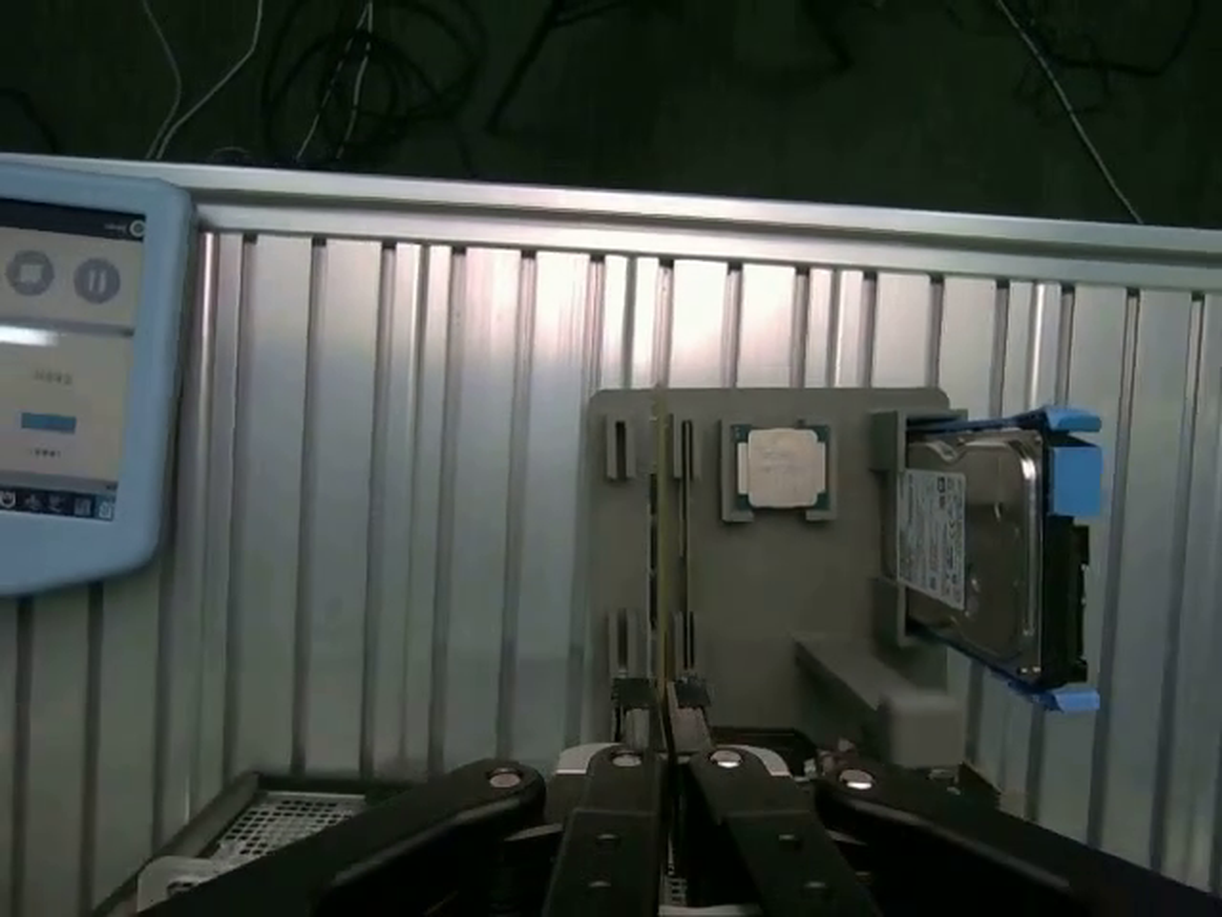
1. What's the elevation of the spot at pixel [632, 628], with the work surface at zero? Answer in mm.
Approximately 25 millimeters
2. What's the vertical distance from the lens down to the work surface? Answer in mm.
Approximately 439 millimeters
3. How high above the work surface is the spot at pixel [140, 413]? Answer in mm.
Approximately 31 millimeters
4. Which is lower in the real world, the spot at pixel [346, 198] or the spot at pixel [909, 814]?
The spot at pixel [346, 198]
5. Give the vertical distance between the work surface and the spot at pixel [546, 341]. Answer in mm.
Approximately 0 millimeters
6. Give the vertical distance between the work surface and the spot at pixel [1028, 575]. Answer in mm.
Approximately 153 millimeters
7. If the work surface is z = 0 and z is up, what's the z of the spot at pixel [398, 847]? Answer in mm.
Approximately 354 millimeters
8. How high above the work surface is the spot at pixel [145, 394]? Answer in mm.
Approximately 30 millimeters
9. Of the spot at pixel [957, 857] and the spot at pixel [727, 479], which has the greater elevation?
The spot at pixel [957, 857]
